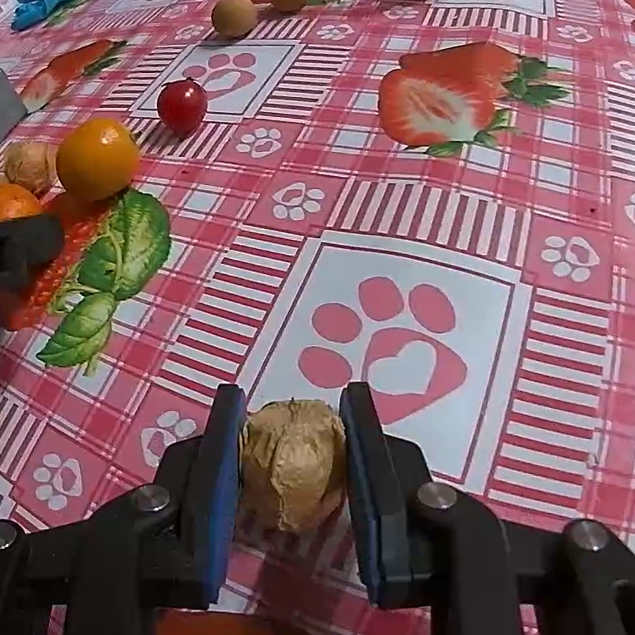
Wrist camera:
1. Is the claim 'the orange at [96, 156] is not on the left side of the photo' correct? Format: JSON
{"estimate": "no"}
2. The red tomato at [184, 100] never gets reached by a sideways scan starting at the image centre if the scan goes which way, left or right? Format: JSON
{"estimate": "right"}
